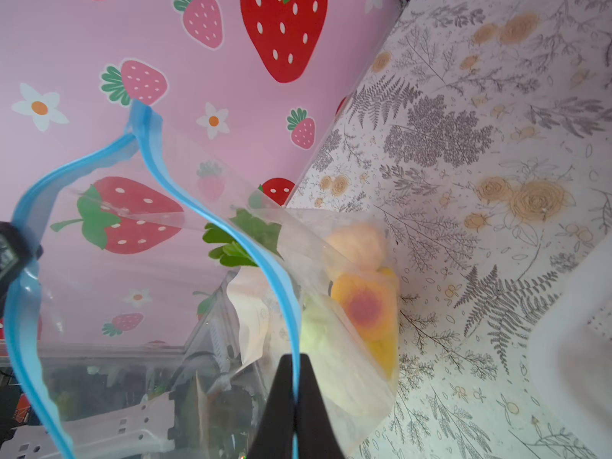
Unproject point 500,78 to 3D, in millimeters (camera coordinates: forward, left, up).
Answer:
(332, -247, 179)

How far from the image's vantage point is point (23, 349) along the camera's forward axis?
0.124 m

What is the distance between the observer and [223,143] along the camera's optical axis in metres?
0.530

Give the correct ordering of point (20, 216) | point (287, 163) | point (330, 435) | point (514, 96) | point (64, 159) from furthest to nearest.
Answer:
point (287, 163) → point (64, 159) → point (514, 96) → point (20, 216) → point (330, 435)

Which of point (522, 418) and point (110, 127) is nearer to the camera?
point (522, 418)

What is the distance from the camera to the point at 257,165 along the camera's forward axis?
0.587 meters

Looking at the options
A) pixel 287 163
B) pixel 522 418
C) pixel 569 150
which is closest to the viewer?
pixel 522 418

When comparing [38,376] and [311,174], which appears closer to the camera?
[38,376]

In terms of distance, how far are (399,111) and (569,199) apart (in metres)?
0.256

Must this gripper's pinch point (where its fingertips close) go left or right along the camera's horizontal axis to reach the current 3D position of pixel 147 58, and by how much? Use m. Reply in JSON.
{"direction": "left", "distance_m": 0.257}

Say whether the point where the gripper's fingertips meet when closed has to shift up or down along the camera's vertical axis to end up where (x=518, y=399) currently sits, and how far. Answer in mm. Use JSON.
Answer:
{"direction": "down", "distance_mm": 98}

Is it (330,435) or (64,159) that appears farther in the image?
(64,159)

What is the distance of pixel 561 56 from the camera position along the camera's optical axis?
0.961ft

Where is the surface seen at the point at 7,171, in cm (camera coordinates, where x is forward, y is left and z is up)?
(39.9, 48.9, 8.8)

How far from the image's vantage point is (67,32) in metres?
0.353

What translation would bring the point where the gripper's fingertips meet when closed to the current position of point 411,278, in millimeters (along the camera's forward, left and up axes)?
(251, -143, -12)

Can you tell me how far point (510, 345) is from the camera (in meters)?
0.261

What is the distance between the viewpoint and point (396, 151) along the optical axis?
0.416 metres

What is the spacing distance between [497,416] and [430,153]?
29.3cm

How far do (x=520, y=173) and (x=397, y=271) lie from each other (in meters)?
0.172

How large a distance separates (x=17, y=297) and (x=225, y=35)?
0.471 metres

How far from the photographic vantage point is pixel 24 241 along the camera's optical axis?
4.41 inches

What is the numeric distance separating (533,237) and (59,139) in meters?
0.671

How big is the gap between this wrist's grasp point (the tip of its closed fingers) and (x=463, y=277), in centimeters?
27.9

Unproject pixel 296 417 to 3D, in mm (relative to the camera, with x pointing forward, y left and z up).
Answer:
(68, 3, -46)

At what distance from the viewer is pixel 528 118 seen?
30.0cm

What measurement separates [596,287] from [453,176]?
0.671 ft
